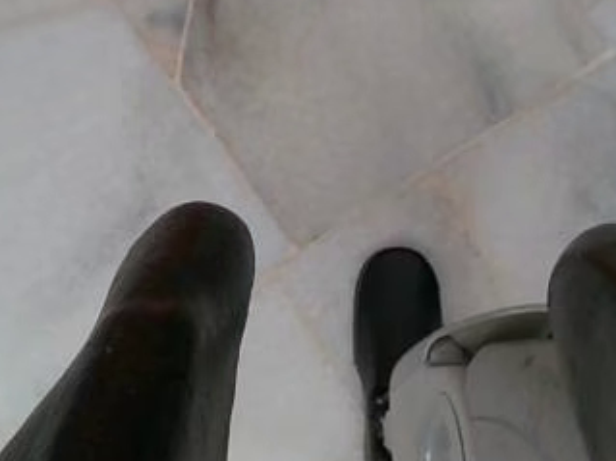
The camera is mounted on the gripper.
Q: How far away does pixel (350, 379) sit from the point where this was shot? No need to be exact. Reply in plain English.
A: Pixel (350, 379) has a depth from the camera of 65 centimetres.
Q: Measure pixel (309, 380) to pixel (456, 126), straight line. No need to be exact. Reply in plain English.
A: Straight-line distance, pixel (309, 380) to pixel (456, 126): 24 centimetres.
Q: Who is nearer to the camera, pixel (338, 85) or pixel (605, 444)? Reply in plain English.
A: Between pixel (338, 85) and pixel (605, 444), the one more in the foreground is pixel (605, 444).
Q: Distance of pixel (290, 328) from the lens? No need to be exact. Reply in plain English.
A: The estimated depth of pixel (290, 328) from the camera is 66 centimetres.
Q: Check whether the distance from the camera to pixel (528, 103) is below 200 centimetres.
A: Yes
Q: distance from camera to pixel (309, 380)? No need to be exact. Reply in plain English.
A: From the viewpoint of this photo, pixel (309, 380) is 65 centimetres away.
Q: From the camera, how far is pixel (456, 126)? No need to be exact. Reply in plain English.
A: The camera's distance to pixel (456, 126) comes out to 65 centimetres.
